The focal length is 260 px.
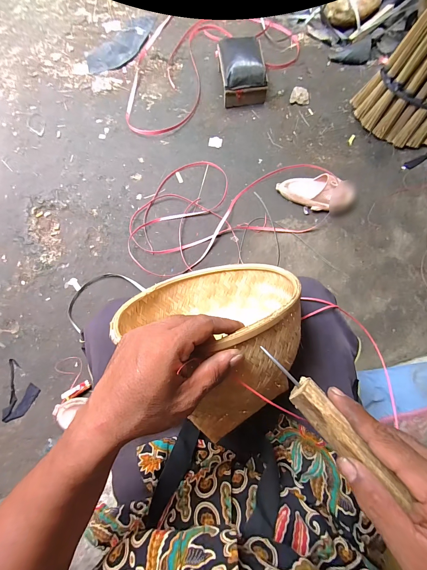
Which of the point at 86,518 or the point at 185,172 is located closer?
the point at 86,518

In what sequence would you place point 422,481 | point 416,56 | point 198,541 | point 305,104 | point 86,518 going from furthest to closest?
point 305,104
point 416,56
point 86,518
point 198,541
point 422,481

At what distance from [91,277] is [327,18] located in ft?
4.67

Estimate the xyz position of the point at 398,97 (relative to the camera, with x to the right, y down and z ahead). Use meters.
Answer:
(0.623, -0.631, 0.881)

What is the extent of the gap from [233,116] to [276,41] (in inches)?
16.90

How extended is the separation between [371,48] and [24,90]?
149.4 centimetres

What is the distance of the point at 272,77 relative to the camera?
1.11 meters

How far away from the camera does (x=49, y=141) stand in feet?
3.56

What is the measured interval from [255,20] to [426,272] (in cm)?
126.5

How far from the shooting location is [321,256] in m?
0.92

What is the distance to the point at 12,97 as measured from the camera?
115.0 cm

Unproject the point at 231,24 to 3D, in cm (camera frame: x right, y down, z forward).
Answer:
(8.3, -116.6, 117.2)

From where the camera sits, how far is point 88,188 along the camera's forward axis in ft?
3.35

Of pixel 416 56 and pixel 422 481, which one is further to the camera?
pixel 416 56

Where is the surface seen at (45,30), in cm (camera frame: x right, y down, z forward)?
(-79.3, -120.2, 123.6)

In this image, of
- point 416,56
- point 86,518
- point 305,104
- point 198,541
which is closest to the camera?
point 198,541

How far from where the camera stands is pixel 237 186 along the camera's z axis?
99.8 cm

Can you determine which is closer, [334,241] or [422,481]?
[422,481]

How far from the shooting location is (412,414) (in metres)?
0.55

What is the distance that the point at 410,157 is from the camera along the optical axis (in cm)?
96.0

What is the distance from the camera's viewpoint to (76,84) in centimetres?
117.3

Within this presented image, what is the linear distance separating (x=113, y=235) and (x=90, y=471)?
88.5cm

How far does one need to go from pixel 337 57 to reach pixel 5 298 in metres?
1.60
